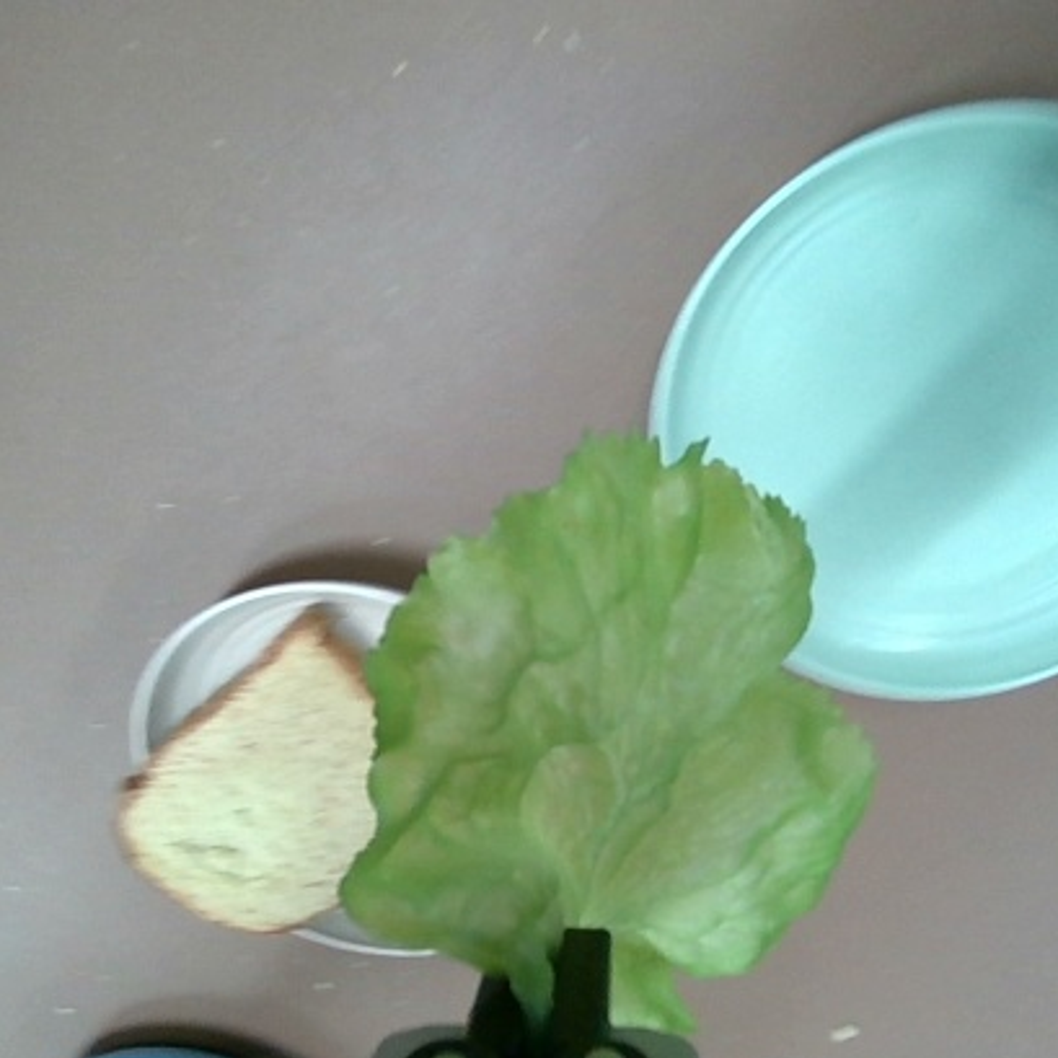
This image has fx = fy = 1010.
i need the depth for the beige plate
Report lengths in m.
0.427
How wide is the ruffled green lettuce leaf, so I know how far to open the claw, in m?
0.083
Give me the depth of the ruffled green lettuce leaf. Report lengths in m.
0.159
